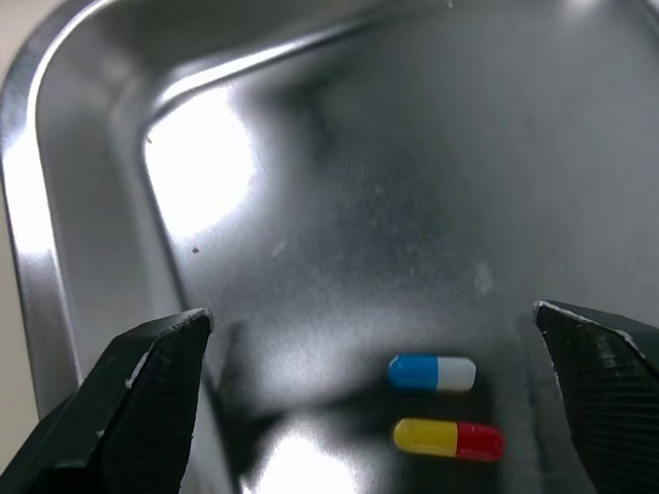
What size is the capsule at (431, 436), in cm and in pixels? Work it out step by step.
True span ≈ 2.5 cm
Opposite edges: (393, 432), (503, 445)
Apparent span = √((503 - 393)² + (445 - 432)²) = 111 px
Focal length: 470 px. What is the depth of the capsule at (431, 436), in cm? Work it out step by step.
Depth = focal length · true span / apparent span = 470 · 2.5 / 111 = 10.6 cm
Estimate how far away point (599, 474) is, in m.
0.079
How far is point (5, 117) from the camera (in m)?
0.116
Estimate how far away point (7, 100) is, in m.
0.118
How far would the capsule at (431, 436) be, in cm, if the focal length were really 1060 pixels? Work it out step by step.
Depth = focal length · true span / apparent span = 1060 · 2.5 / 111 = 23.9 cm
